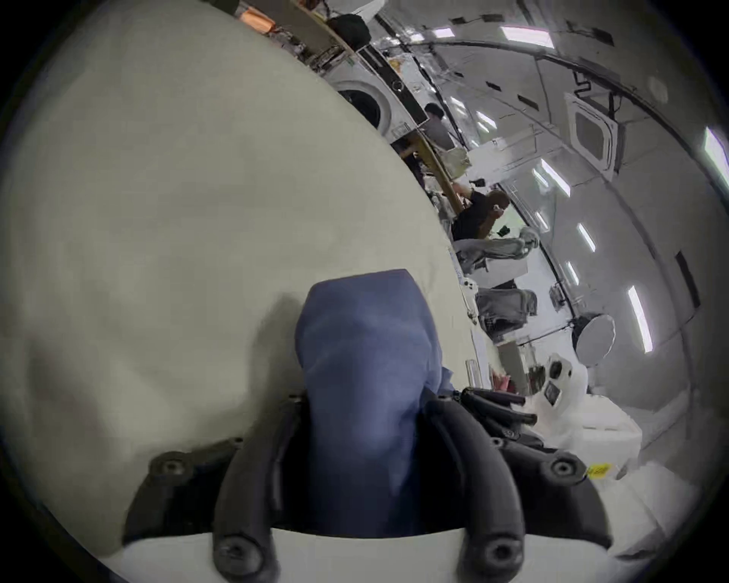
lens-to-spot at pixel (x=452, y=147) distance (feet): 4
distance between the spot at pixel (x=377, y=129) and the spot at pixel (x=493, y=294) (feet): 5
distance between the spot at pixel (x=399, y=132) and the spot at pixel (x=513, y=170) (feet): 21
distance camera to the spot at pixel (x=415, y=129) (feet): 4
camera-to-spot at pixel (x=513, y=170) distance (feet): 16
